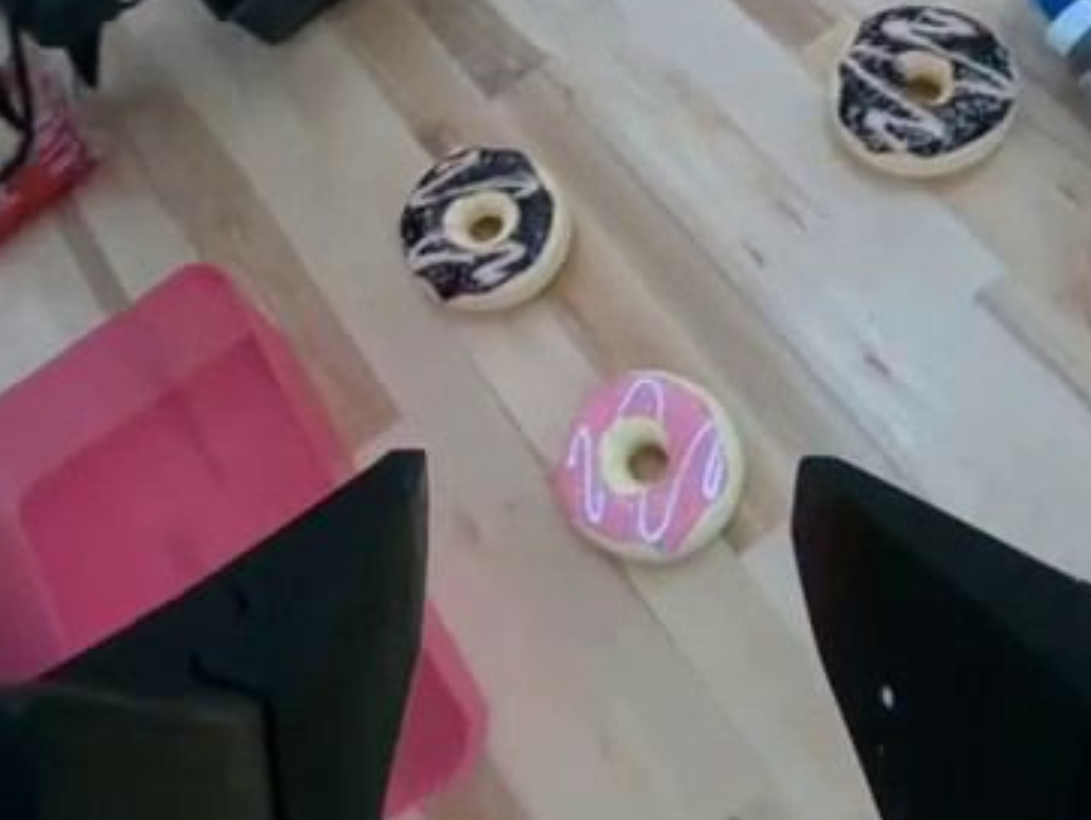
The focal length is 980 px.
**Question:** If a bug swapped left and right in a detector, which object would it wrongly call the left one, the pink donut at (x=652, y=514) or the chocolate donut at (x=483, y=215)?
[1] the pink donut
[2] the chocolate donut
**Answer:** 1

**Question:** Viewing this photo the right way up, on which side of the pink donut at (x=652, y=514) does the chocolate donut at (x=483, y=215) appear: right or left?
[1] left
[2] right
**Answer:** 1

